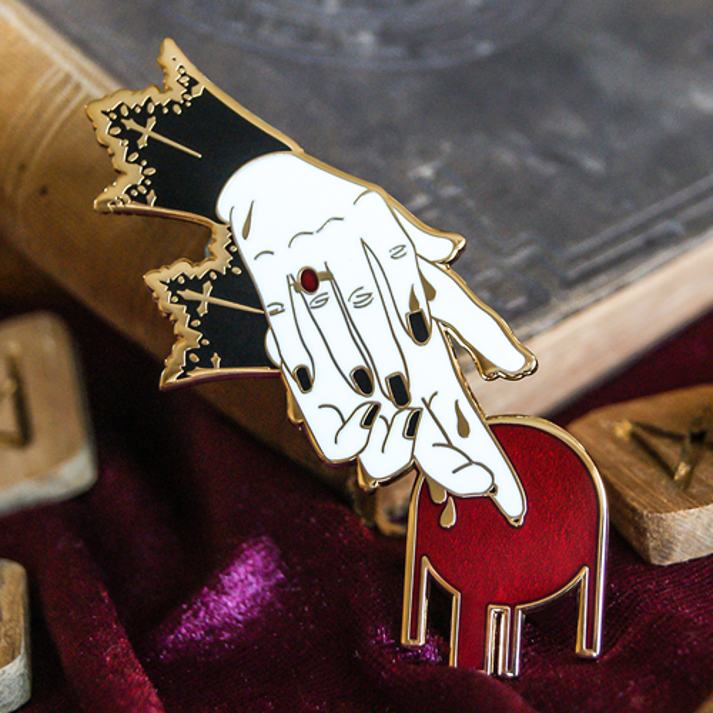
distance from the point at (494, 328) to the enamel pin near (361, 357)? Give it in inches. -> 0.4
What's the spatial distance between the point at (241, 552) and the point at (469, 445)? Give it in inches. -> 0.9
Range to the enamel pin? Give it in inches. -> 3.4
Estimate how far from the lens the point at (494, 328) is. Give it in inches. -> 3.4
